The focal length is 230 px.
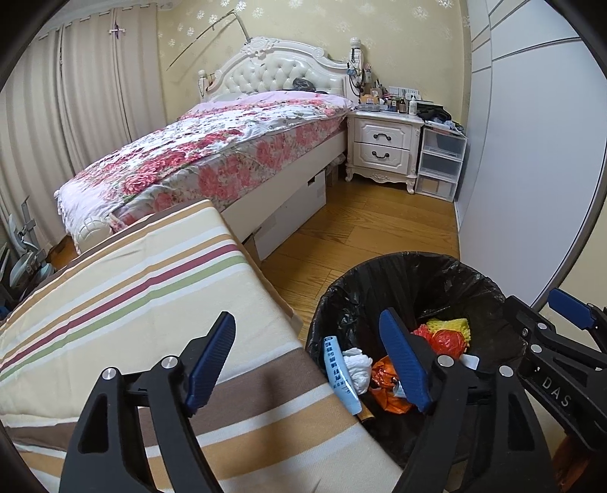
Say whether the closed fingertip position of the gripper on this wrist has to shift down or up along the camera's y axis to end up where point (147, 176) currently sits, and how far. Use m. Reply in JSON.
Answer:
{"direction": "up", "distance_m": 0.237}

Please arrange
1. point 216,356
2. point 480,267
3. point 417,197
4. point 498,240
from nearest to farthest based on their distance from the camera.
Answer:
point 216,356 → point 498,240 → point 480,267 → point 417,197

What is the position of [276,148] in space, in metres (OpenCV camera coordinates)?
(-0.123, -0.433, 0.875)

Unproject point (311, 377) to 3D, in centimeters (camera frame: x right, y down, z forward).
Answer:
(0.3, 7.3, 12.5)

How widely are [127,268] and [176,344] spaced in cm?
13.6

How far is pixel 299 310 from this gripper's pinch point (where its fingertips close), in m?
0.813

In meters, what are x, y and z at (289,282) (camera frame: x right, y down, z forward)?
(-0.078, 0.122, 1.033)

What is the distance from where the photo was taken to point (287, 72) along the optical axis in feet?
5.260

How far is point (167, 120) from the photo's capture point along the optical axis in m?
2.272

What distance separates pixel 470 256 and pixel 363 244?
0.554m

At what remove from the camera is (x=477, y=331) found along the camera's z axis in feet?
0.845

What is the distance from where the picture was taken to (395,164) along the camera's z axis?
1462mm

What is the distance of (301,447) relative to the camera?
9.3cm

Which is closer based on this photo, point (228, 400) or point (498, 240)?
point (228, 400)

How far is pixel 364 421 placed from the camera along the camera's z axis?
0.165 m

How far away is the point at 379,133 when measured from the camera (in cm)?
137.8

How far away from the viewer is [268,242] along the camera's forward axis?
110.5 centimetres

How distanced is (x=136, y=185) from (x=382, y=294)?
587 mm

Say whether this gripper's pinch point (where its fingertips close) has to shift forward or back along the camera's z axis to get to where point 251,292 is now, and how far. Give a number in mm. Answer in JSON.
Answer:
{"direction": "forward", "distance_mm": 45}

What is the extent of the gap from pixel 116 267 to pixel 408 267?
0.378m

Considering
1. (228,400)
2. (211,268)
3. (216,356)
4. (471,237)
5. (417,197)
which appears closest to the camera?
(216,356)

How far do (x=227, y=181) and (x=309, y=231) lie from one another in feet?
2.155

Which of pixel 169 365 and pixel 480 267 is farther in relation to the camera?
pixel 480 267

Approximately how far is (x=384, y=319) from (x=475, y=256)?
0.962 metres

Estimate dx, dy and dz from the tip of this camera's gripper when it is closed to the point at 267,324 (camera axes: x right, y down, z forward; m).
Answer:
(-0.027, 0.013, 0.024)

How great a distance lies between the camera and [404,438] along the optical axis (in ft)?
0.559
